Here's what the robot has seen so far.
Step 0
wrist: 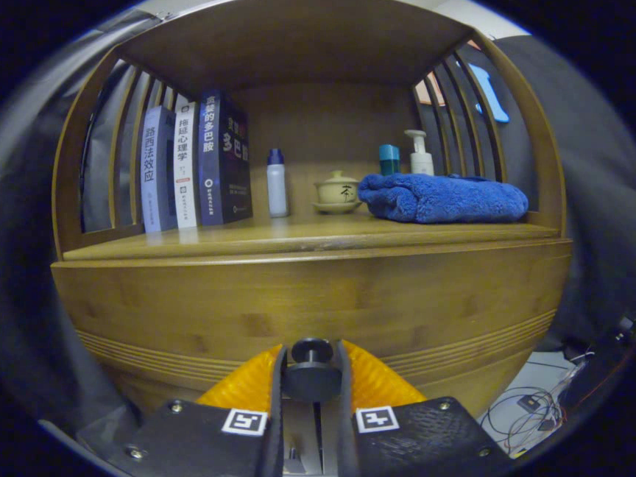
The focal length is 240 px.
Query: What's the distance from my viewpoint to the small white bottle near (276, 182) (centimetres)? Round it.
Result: 42 centimeters
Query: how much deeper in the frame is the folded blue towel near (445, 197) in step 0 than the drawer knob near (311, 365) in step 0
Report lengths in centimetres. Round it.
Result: 9 centimeters
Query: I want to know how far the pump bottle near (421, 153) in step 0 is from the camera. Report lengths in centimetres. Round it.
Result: 43 centimeters
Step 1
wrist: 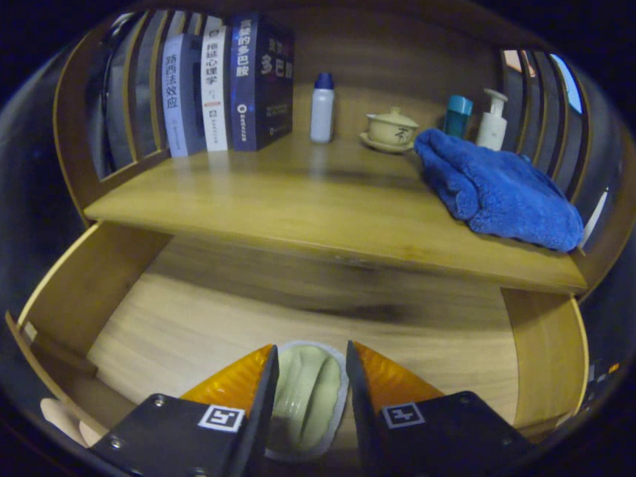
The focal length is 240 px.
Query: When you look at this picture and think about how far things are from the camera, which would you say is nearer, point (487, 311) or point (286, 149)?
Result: Point (487, 311)
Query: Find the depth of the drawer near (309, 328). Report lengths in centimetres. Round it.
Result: 22 centimeters
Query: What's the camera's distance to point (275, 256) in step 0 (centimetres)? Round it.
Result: 15 centimeters
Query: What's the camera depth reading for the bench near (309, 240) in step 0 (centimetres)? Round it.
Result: 16 centimeters
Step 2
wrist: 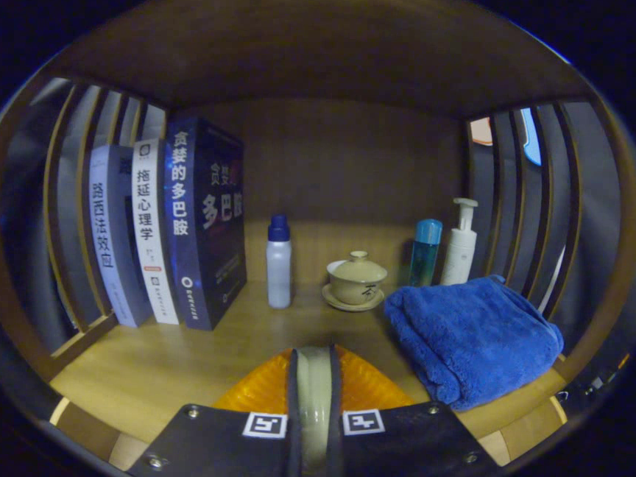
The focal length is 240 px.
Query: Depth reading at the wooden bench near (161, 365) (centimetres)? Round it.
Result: 18 centimeters
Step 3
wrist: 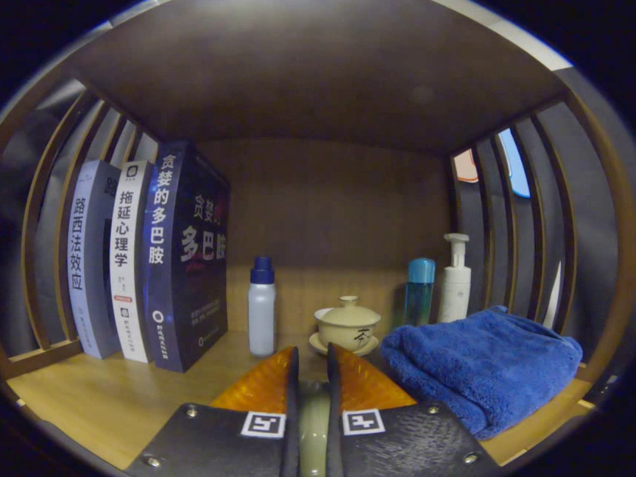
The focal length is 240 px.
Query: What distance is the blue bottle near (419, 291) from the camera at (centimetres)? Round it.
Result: 30 centimeters
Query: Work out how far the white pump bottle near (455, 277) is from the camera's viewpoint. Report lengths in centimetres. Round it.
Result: 32 centimeters
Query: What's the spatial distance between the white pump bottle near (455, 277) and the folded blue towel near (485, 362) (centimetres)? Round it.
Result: 21 centimeters
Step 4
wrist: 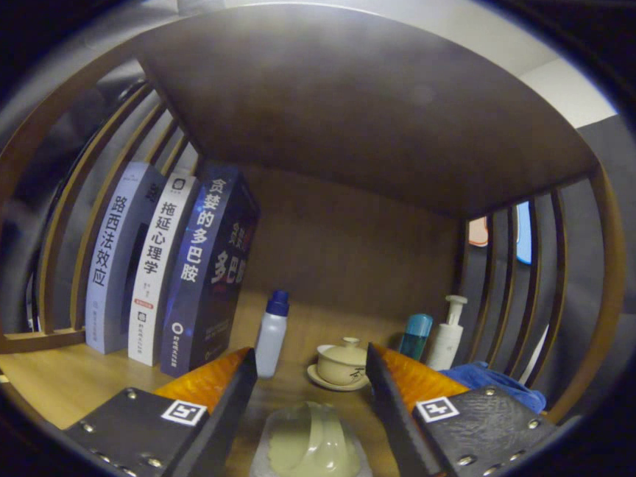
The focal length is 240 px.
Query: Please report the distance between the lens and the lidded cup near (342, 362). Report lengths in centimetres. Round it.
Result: 26 centimeters
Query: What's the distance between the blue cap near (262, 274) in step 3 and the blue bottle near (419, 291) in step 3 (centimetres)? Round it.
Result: 21 centimeters
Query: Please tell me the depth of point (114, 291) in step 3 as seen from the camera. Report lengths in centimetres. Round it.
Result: 18 centimeters
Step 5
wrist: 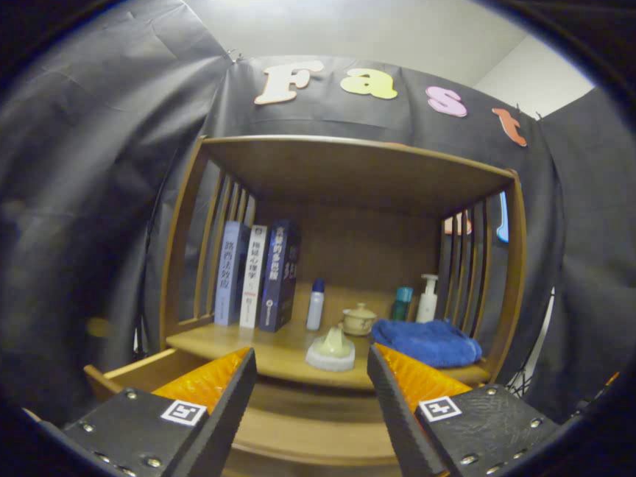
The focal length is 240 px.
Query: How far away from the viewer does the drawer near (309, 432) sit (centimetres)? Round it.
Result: 26 centimeters
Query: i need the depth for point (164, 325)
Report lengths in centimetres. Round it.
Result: 31 centimeters
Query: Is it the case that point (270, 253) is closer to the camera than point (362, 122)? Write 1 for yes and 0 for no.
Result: 1
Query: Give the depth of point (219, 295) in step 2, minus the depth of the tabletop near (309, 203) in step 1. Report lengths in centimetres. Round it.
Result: 9 centimeters
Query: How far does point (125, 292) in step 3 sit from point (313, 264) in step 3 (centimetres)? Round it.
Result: 28 centimeters
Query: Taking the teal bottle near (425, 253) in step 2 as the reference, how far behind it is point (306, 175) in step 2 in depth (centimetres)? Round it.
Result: 6 centimeters
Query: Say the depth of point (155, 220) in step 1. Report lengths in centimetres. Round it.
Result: 17 centimeters
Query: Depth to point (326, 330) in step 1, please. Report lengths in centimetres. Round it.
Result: 22 centimeters
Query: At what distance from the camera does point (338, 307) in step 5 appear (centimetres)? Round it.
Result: 66 centimeters
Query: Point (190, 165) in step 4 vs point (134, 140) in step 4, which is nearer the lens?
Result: Point (134, 140) in step 4
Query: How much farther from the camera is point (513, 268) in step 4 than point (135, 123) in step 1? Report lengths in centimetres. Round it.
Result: 7 centimeters
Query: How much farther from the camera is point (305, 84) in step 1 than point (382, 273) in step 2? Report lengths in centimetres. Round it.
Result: 5 centimeters
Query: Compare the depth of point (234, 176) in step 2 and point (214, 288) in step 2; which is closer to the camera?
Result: Point (214, 288) in step 2
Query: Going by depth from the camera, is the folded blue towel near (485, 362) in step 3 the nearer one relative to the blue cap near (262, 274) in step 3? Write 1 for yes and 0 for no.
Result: 1
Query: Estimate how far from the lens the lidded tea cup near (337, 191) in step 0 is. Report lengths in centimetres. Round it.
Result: 41 centimeters
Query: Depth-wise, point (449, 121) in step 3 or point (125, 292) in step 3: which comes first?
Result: Point (125, 292) in step 3
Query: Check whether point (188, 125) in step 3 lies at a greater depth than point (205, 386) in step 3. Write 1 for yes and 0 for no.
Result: 1
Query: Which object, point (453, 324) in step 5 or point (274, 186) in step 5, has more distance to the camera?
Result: Point (274, 186) in step 5
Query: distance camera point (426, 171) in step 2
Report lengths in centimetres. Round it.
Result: 40 centimeters
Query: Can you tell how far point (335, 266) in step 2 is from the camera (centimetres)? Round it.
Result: 37 centimeters
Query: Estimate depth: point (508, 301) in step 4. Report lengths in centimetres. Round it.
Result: 27 centimeters
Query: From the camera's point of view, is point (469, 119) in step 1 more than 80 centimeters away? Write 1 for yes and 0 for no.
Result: 0
